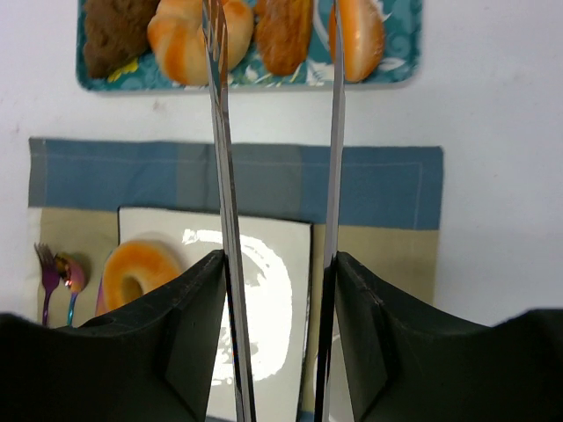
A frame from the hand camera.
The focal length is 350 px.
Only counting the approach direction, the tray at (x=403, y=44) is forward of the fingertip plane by 26.6 centimetres.
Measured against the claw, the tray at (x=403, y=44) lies right.
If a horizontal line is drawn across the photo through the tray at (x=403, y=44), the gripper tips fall below it.
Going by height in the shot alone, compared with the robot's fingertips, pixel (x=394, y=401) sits lower.
